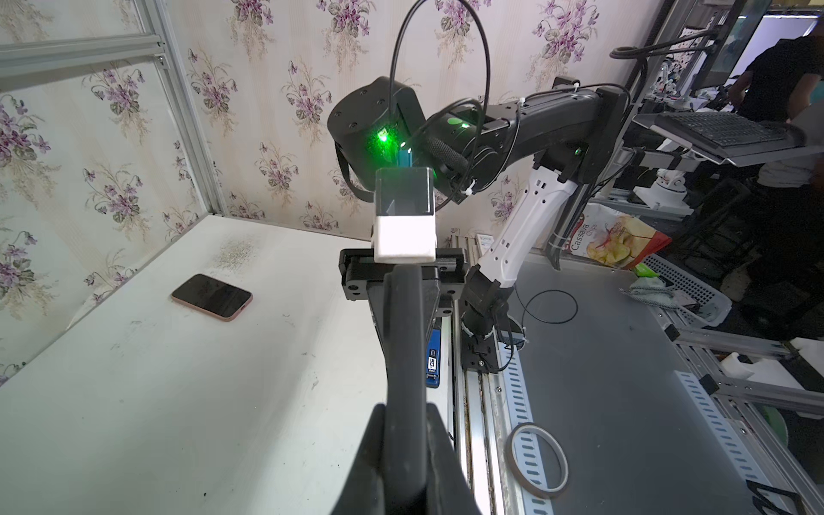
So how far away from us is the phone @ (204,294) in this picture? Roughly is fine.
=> 62 cm.
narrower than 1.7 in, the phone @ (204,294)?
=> No.
